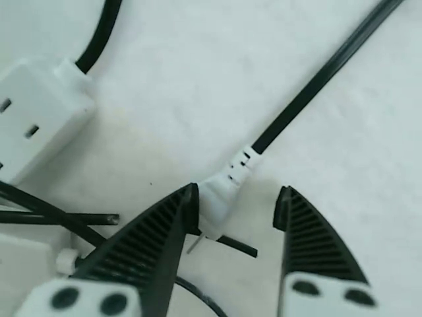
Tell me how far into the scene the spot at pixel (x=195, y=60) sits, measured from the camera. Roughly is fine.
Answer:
5 inches
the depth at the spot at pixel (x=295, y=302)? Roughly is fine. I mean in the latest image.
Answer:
3 inches
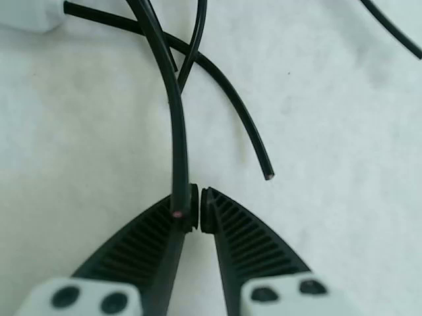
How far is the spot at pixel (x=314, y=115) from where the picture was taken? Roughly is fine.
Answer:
6 inches
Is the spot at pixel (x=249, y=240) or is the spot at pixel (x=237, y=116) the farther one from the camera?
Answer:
The spot at pixel (x=237, y=116)
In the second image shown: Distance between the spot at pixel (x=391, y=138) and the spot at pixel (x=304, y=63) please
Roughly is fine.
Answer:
2 inches
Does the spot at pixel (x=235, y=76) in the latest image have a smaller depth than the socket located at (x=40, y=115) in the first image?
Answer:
No
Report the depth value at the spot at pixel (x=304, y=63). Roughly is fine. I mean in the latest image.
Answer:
6 inches
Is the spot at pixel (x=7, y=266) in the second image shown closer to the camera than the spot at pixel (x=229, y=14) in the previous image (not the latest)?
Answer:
No
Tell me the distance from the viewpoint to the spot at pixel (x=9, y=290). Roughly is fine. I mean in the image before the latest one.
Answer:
6 inches
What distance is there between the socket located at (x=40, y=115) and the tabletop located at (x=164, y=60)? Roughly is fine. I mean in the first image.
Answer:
2 inches
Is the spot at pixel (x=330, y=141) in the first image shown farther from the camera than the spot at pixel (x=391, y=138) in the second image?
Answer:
No
